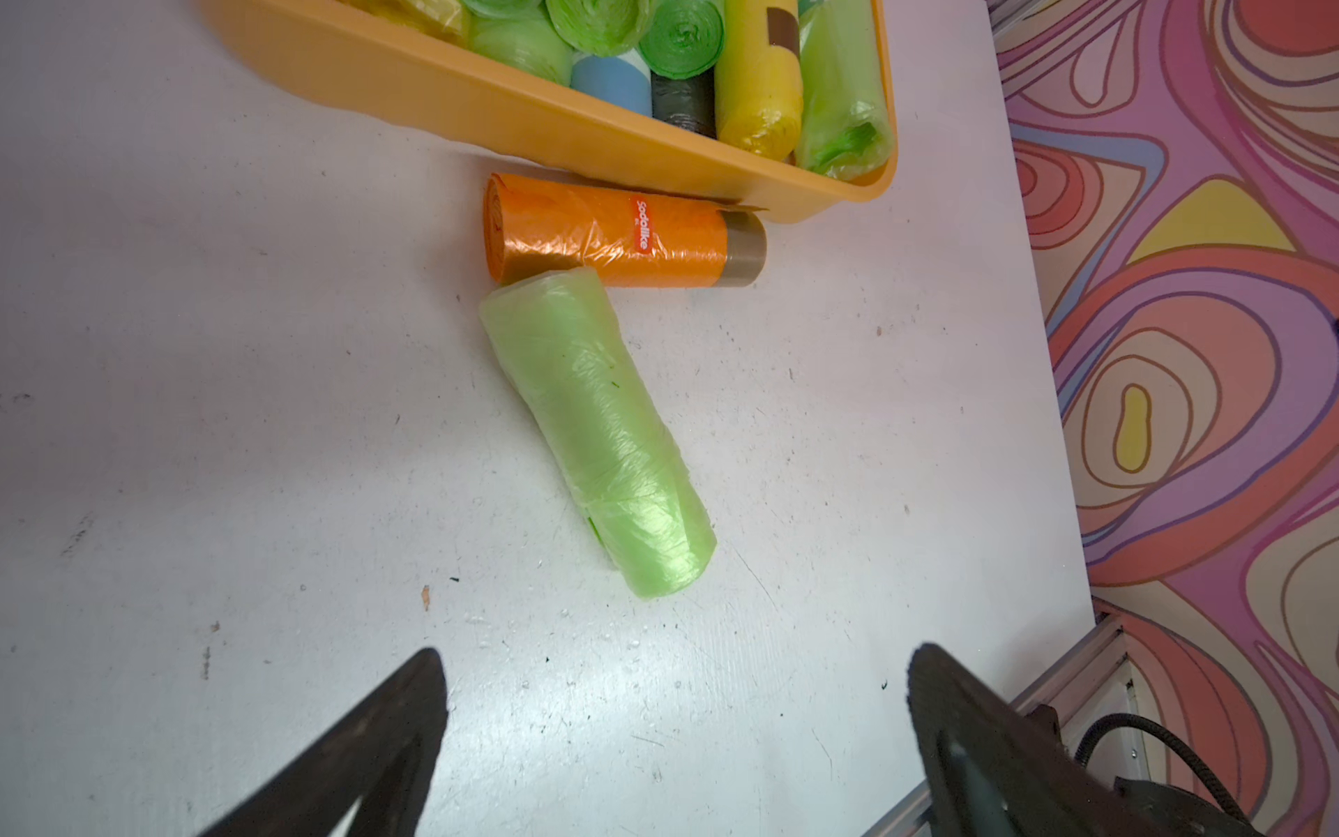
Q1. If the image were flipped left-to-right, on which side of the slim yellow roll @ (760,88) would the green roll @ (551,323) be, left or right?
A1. Right

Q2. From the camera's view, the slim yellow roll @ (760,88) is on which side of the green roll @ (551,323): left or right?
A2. Right

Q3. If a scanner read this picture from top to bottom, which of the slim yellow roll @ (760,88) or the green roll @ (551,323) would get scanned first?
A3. The slim yellow roll

